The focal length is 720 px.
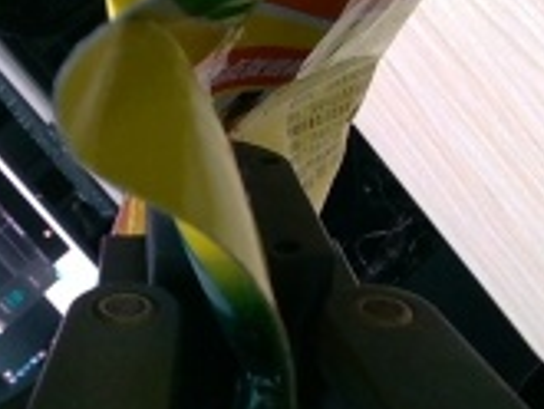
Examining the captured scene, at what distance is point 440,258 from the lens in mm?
1673

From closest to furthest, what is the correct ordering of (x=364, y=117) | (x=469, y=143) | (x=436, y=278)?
(x=469, y=143) → (x=364, y=117) → (x=436, y=278)

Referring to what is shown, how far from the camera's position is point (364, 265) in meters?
2.073

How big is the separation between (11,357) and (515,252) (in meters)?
1.425

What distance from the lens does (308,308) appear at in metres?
0.086

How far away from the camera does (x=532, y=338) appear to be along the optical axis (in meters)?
0.670

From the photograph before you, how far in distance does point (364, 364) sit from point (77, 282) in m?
1.737

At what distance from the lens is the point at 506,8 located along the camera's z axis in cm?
38.7

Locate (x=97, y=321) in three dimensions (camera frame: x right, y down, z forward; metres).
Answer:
(-0.019, 0.012, 0.074)

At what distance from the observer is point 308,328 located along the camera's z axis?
0.281 ft

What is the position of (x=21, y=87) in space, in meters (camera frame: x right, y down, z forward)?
(-0.508, -0.237, 1.394)

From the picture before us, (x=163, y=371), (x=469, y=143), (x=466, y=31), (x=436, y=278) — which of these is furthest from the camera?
(x=436, y=278)

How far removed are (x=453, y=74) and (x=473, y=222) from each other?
0.165 metres

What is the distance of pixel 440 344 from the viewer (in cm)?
7.4

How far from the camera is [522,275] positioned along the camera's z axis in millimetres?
596

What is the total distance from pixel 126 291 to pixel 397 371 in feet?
0.099

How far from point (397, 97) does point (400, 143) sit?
5.8 centimetres

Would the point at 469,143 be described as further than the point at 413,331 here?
Yes

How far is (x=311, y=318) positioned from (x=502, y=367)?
64.37 inches

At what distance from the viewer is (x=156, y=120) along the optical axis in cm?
7.4

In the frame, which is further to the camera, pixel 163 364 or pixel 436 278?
pixel 436 278

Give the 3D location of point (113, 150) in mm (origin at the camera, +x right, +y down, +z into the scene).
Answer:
(-16, -5, 71)
